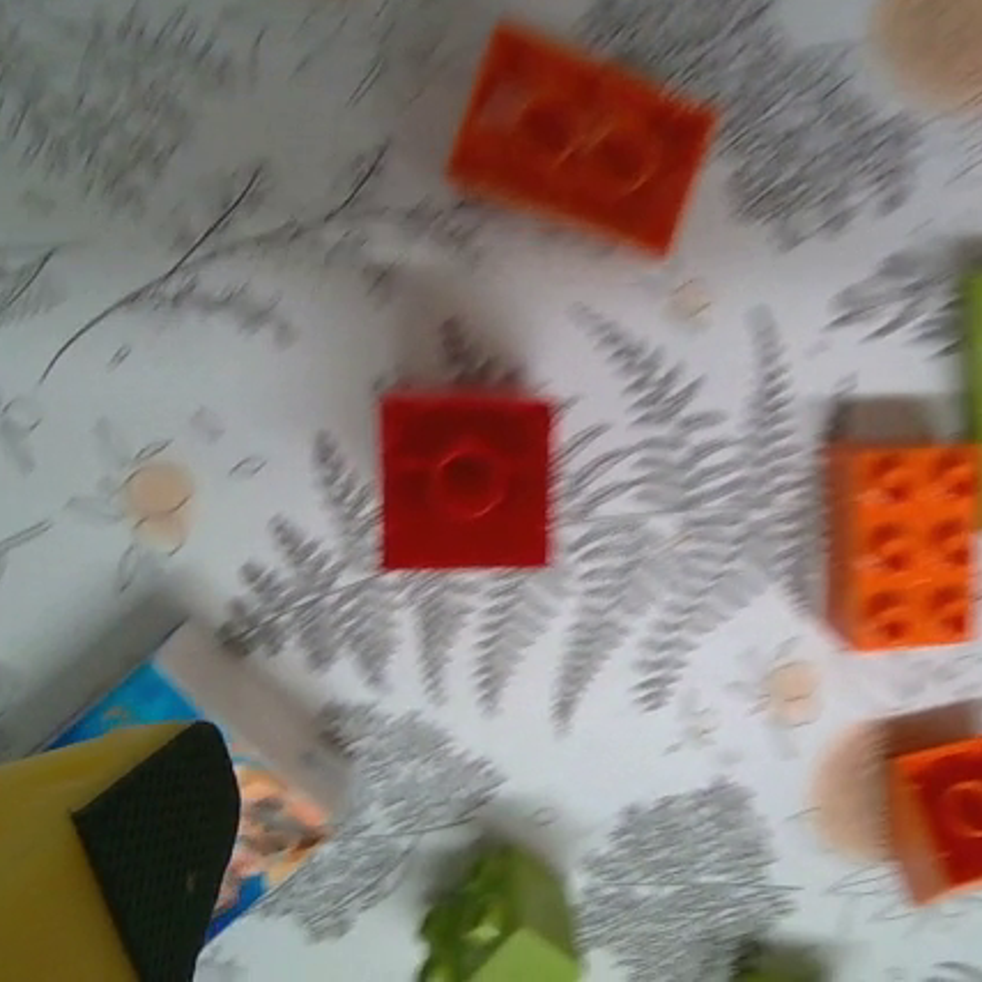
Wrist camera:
**Question:** If x were measured leftward from the right edge, which of the small orange lego at (x=964, y=810) and the image centre would have the higher x, the centre or the object? Return JSON.
**Answer:** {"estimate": "the centre"}

**Question:** To put a marker next to the small orange lego at (x=964, y=810) on the side farthest from the small red plastic lego brick at (x=468, y=458), should it go on the right or left of the small orange lego at (x=964, y=810) in the photo? Return JSON.
**Answer:** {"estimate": "right"}

